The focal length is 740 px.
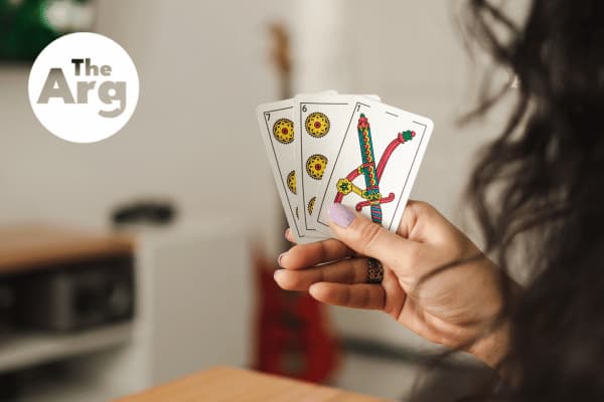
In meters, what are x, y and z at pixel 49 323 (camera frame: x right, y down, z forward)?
(-0.77, 0.37, 2.26)

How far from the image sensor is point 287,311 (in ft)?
9.89

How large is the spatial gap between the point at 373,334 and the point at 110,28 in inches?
70.1

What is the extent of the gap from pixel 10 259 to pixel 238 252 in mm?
857

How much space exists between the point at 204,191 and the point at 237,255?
64cm

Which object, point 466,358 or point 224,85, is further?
point 224,85

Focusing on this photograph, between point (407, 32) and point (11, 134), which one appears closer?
point (11, 134)

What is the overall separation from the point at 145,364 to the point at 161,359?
0.06 m

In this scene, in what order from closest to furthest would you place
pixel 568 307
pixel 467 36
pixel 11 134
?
1. pixel 568 307
2. pixel 467 36
3. pixel 11 134

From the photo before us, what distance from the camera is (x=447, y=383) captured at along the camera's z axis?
273cm

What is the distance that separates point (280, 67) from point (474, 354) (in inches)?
99.4

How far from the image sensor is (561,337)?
530 mm

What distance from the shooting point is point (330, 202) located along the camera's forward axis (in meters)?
0.98

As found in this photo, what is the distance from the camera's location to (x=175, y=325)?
244 cm

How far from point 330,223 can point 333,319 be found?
8.90 ft

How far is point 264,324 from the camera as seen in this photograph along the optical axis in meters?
2.99

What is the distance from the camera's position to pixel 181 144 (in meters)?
3.09

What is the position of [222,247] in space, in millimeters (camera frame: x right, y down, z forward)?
(-276, 164, 2600)

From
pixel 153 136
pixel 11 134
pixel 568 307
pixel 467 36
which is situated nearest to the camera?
pixel 568 307

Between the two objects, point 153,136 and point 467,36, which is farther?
point 153,136

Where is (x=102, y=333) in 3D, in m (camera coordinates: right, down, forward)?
(-0.63, 0.41, 2.33)

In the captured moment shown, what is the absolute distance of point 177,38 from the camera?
304cm

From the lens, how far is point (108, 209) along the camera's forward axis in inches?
111
